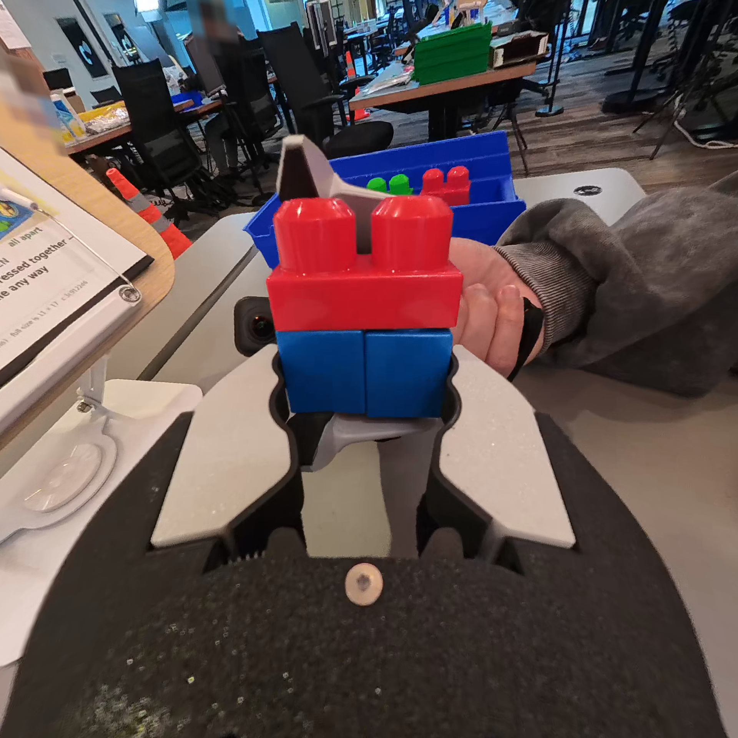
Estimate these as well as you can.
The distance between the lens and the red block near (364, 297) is 10 centimeters.
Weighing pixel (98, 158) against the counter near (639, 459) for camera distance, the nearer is the counter near (639, 459).
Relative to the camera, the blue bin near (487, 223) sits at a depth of 28 centimeters.
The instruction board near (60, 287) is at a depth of 20 centimeters.
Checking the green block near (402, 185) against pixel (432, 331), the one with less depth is pixel (432, 331).
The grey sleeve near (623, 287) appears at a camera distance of 19 centimeters.
